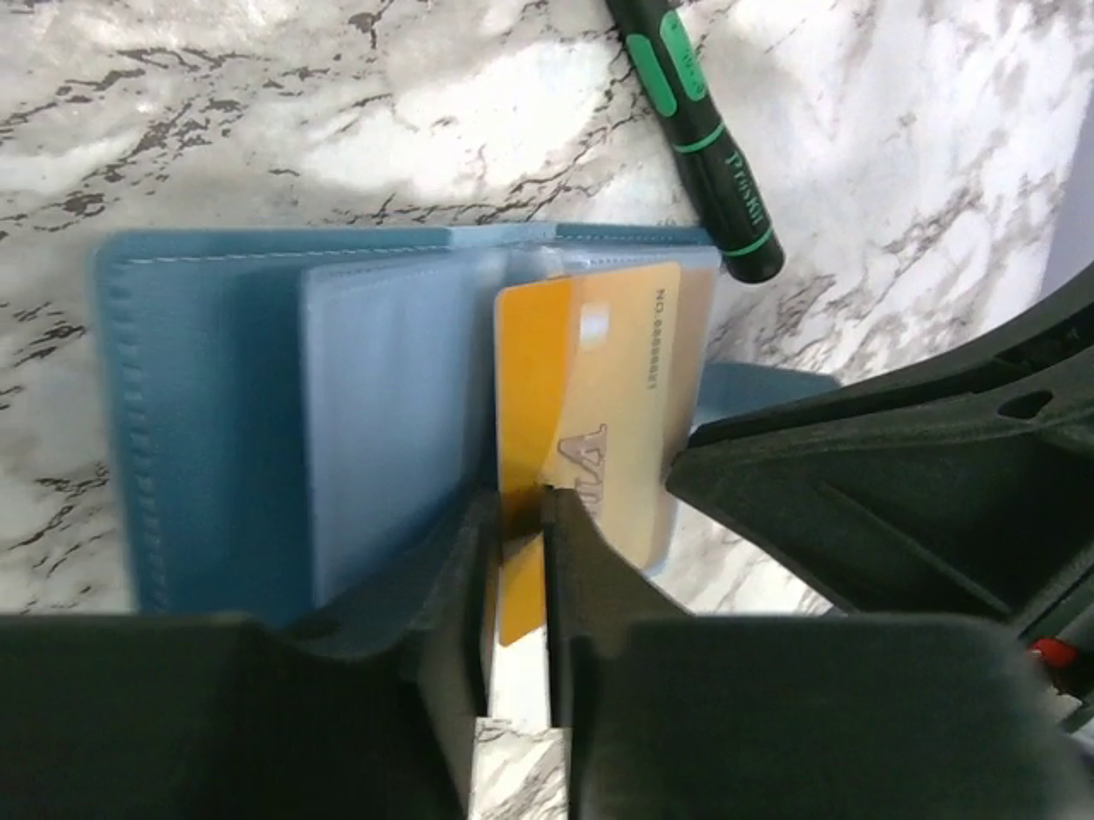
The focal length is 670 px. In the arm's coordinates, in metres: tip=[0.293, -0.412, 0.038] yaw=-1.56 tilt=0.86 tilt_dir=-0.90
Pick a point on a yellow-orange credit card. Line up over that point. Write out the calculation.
Yellow-orange credit card: pixel (599, 388)
Where the gripper would land: (522, 503)
Error right in the image ≈ 0.020 m
Error up in the image ≈ 0.023 m
Image right, in the arm's axes = (cos(yaw), sin(yaw)) = (cos(-1.56), sin(-1.56)) = (0.011, -1.000)
Image up, in the arm's axes = (-sin(yaw), cos(yaw)) = (1.000, 0.011)
Move = error right · image right + error up · image up = 0.020 · (0.011, -1.000) + 0.023 · (1.000, 0.011) = (0.023, -0.020) m
New position = tip + move = (0.293, -0.412) + (0.023, -0.020) = (0.316, -0.432) m
Distance to move = √(0.023² + (-0.020)²) = 0.030 m
Lined up to begin with (within 0.02 m)? 0.030 ≥ 0.02, so no
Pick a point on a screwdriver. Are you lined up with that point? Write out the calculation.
Screwdriver: pixel (715, 175)
Where the gripper would land: (522, 503)
Error right in the image ≈ 0.071 m
Error up in the image ≈ 0.066 m
Image right, in the arm's axes = (cos(yaw), sin(yaw)) = (cos(-1.56), sin(-1.56)) = (0.011, -1.000)
Image up, in the arm's axes = (-sin(yaw), cos(yaw)) = (1.000, 0.011)
Move = error right · image right + error up · image up = 0.071 · (0.011, -1.000) + 0.066 · (1.000, 0.011) = (0.067, -0.070) m
New position = tip + move = (0.293, -0.412) + (0.067, -0.070) = (0.360, -0.482) m
Distance to move = √(0.067² + (-0.070)²) = 0.097 m
Lined up (within 0.02 m)? 0.097 ≥ 0.02, so no
